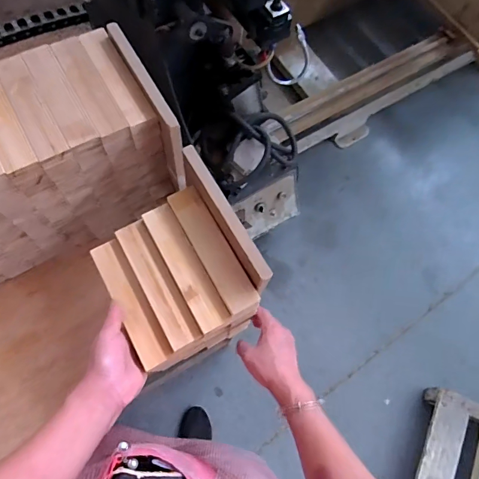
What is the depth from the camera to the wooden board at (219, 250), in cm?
50.7
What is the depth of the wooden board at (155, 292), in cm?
51.2
